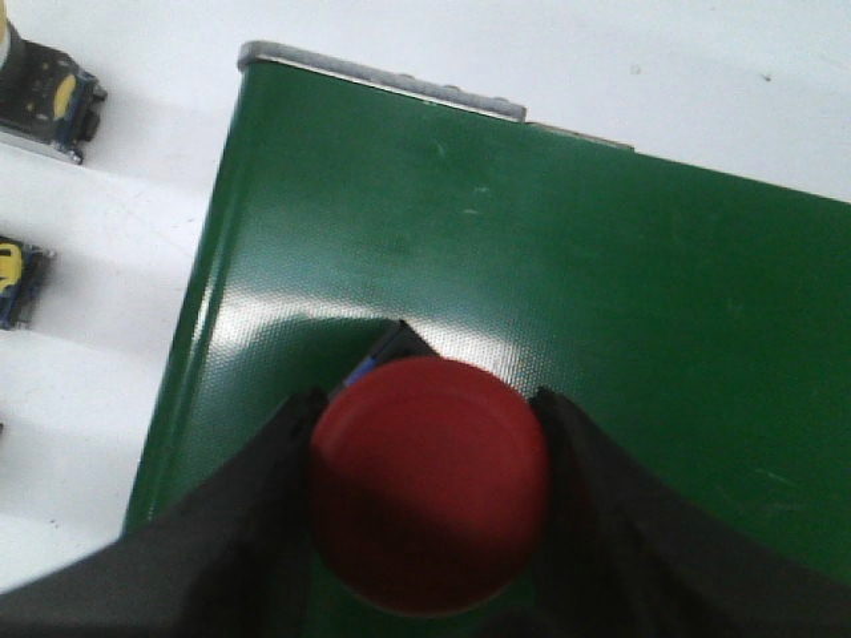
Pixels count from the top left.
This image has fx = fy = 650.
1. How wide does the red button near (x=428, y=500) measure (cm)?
3.8 centimeters
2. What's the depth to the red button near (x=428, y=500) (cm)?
9.7 centimeters
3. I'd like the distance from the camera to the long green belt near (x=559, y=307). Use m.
0.180 meters
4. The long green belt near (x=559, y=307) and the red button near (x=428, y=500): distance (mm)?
95 millimeters
